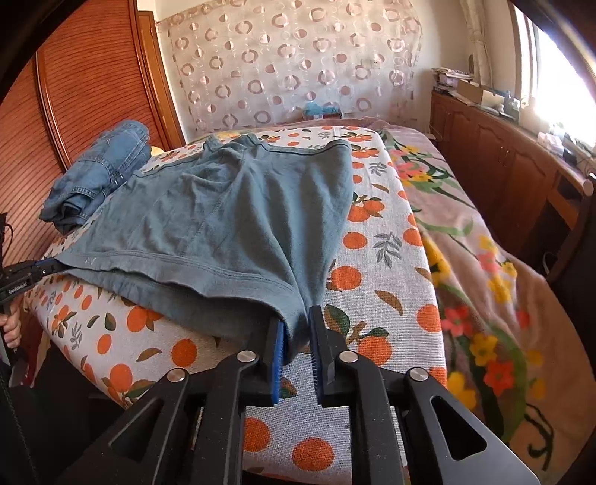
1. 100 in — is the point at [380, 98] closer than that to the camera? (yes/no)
Yes.
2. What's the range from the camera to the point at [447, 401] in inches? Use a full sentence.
The depth of the point at [447, 401] is 2.0 in.
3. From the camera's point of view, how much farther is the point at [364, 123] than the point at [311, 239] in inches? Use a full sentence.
Along the viewing axis, the point at [364, 123] lies beyond the point at [311, 239] by 42.6 in.
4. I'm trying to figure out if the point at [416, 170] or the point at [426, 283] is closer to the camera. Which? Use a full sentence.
Of the point at [416, 170] and the point at [426, 283], the shallower in depth is the point at [426, 283].
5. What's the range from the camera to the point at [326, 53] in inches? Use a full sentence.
Along the camera's viewing axis, the point at [326, 53] is 57.4 in out.
